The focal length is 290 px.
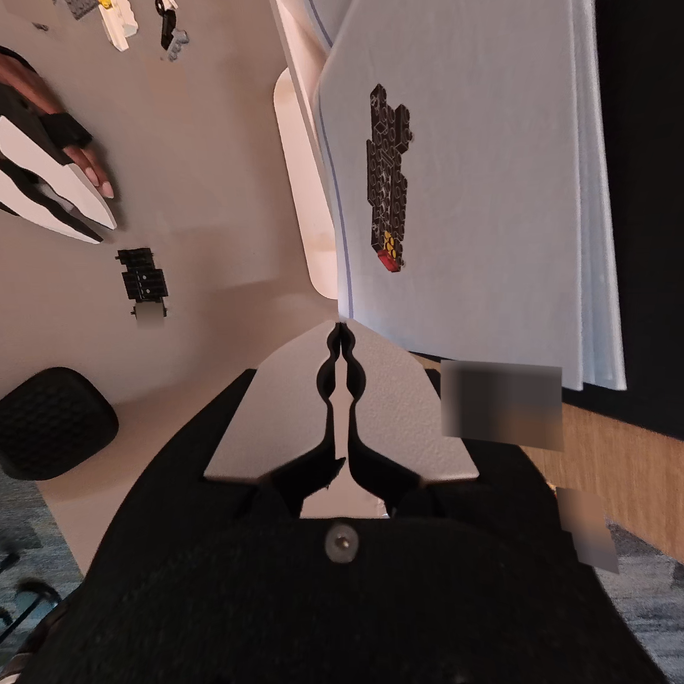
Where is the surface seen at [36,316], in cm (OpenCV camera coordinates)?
(-38.8, -3.2, 36.4)

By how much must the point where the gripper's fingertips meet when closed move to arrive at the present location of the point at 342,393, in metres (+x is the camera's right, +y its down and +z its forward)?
(0.001, 0.074, 0.222)

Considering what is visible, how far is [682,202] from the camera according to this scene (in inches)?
1.92

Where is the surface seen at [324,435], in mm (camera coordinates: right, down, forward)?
(-5, 24, 73)

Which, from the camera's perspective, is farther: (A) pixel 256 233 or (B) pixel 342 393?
(B) pixel 342 393

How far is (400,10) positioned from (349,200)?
0.060 meters

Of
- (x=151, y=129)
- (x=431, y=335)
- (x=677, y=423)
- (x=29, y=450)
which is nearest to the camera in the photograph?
(x=677, y=423)

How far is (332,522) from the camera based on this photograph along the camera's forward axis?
52 millimetres

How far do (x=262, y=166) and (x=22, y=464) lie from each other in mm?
520

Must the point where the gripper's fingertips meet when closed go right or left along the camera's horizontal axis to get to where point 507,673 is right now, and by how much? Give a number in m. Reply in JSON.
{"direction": "right", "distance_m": 0.021}

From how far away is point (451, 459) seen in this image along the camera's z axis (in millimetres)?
68

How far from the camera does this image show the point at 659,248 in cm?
5.3

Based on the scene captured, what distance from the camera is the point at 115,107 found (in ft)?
0.969

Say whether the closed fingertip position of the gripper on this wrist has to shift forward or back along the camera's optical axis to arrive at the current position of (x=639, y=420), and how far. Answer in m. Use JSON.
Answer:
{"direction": "back", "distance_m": 0.077}

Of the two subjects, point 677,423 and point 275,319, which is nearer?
point 677,423

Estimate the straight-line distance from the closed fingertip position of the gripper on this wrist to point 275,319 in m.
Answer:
0.218

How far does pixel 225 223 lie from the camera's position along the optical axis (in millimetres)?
319

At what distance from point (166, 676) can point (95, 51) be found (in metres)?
0.468

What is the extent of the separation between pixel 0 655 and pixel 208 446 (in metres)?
3.274

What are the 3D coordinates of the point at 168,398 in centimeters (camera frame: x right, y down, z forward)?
(-23.2, 7.5, 38.4)

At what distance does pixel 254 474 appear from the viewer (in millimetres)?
64

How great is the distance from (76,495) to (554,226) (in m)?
0.645

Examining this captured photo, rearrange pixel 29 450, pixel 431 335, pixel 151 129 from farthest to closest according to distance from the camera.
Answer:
pixel 29 450
pixel 151 129
pixel 431 335

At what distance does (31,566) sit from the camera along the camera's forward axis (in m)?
1.543

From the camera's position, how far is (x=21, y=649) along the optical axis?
601mm

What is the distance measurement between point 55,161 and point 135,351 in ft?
0.693

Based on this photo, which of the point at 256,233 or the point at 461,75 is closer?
the point at 461,75
